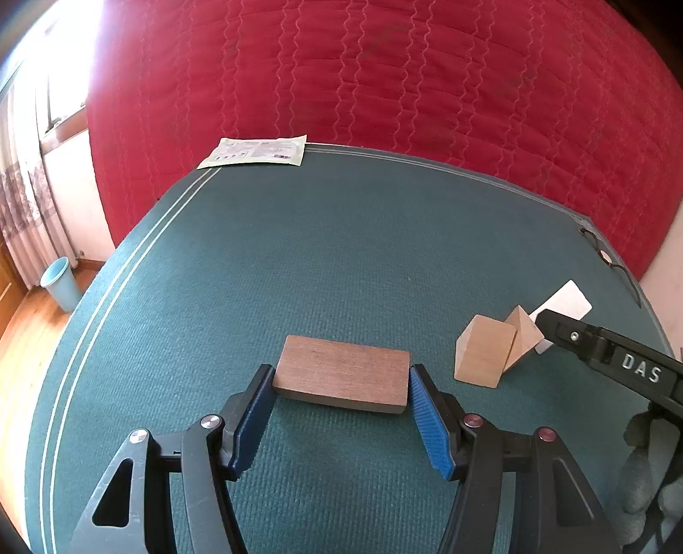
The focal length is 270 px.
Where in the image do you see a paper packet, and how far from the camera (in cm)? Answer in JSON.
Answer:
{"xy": [257, 152], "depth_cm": 33.1}

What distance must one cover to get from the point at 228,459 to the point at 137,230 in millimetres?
248

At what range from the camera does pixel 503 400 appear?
0.125 meters

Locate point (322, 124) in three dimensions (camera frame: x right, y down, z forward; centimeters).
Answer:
(-3.1, -25.0, 38.7)

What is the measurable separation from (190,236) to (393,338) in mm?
184

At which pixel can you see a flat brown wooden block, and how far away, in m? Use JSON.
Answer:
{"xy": [343, 374], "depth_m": 0.111}

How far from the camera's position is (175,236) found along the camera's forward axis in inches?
7.98

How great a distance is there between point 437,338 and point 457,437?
0.304ft

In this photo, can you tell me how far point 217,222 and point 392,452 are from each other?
222 mm

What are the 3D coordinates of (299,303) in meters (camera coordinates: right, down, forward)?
(-0.026, 0.016, 0.164)

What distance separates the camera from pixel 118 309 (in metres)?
0.143

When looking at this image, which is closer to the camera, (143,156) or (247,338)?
(247,338)

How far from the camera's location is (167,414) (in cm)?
10.3

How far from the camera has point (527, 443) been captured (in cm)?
5.9

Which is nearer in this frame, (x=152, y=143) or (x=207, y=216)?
(x=207, y=216)

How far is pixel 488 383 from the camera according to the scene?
130mm

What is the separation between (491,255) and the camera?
0.226m

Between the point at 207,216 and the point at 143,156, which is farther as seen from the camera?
the point at 143,156

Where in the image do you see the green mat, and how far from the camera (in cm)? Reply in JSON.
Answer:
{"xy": [343, 255], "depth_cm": 20.0}

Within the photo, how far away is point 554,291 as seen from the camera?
202mm

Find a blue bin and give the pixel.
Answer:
(60, 283)

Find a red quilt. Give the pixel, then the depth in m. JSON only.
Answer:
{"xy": [386, 75], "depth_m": 0.327}
